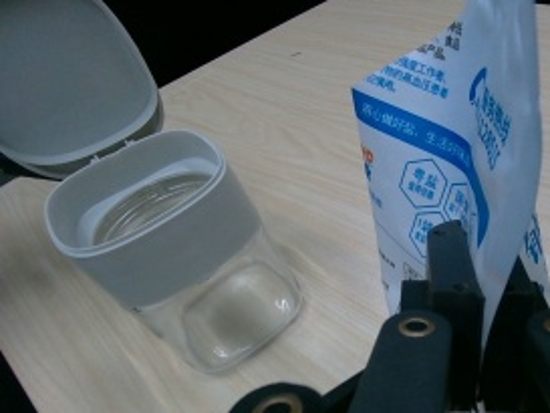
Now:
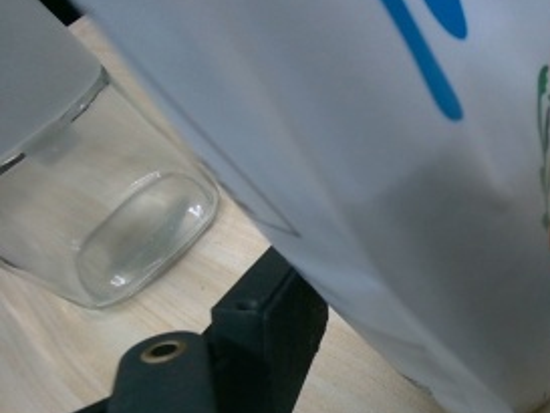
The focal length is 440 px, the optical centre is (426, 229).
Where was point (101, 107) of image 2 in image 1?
[254, 243]
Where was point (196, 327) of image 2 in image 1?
hidden
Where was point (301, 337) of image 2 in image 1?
on the gripper
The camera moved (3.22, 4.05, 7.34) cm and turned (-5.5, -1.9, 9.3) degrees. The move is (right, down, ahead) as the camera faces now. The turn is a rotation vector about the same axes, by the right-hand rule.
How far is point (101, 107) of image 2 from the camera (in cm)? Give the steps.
Match in image 1: (254, 243)
Lens distortion: small
Corrected for the turn = (254, 243) rotated by (5.5, 1.9, -9.3) degrees = (272, 227)
Disparity in x = 272 − 101 = 171 px
Pixels from centre = 272 − 426 = -154 px
Depth = (focal length × move right − pixels from centre × move ahead) / disparity = (440 × 3.22 − (-154) × 7.34) / 171 = (1416.8 − (-1130.36)) / 171 = 2547.16 / 171 = 14.9 cm
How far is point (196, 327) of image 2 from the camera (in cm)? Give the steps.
Match in image 1: hidden, so can't triangulate
Depth ≈ 15.7 cm
